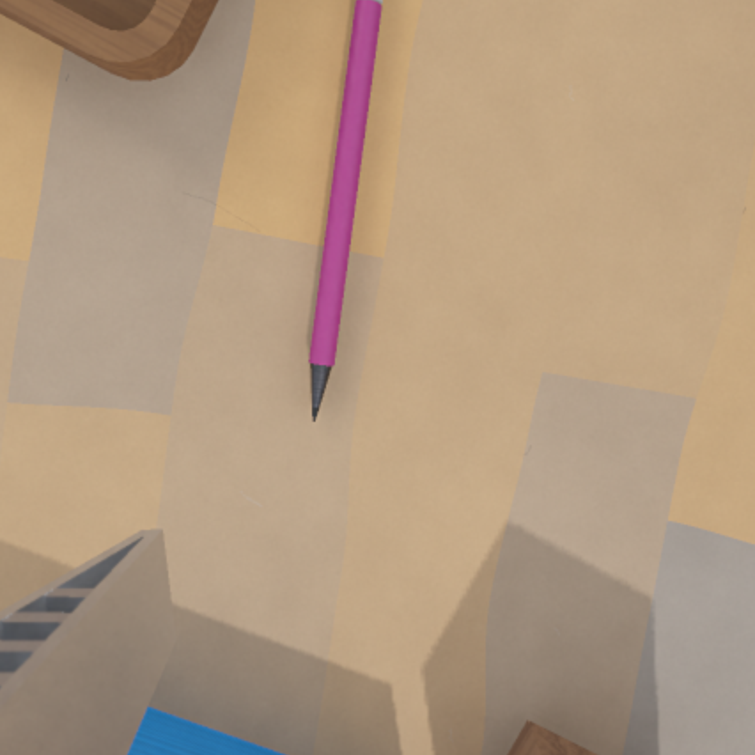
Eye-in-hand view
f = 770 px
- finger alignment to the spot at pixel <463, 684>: Left: 0.2 inches, then down: 4.2 inches.
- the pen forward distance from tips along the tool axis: 5.0 inches.
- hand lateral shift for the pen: Left: 1.5 inches.
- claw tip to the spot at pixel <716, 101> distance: 6.9 inches.
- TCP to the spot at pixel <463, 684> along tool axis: 4.2 inches.
